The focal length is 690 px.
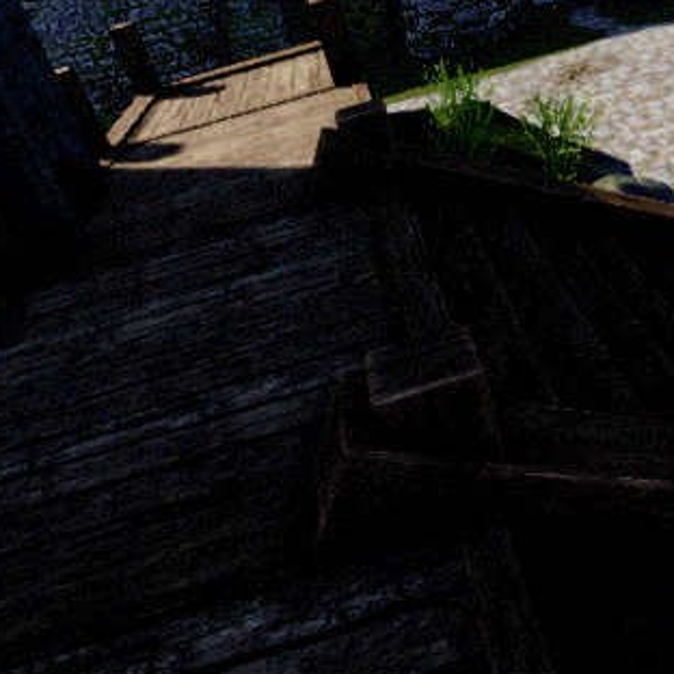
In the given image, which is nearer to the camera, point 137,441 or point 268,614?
point 268,614

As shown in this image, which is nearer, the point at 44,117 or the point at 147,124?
the point at 44,117

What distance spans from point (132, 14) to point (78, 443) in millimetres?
27052

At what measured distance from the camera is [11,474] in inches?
141

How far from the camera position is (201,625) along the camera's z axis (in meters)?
2.56

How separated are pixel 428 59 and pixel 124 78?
495 inches

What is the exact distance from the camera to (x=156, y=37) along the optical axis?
2678 centimetres

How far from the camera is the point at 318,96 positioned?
24.3 feet

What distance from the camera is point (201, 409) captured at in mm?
3497

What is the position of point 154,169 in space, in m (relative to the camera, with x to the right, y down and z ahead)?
(-1.78, -1.69, 6.87)

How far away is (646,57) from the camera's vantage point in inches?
655

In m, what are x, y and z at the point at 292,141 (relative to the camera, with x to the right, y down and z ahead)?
(-0.41, -1.87, 6.38)

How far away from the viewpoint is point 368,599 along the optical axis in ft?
7.91

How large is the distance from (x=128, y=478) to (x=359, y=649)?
1.43 m

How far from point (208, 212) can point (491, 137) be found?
3171 millimetres

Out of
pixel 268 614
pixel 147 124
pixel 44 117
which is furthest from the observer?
pixel 147 124

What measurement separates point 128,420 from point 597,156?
574 cm

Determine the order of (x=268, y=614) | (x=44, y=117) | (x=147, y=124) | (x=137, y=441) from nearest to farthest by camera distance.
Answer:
(x=268, y=614) → (x=137, y=441) → (x=44, y=117) → (x=147, y=124)

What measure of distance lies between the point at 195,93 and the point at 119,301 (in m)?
6.17

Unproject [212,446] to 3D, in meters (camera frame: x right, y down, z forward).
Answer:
(-0.52, 0.44, 3.26)

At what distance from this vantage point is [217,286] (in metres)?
4.47

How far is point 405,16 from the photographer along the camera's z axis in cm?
2402
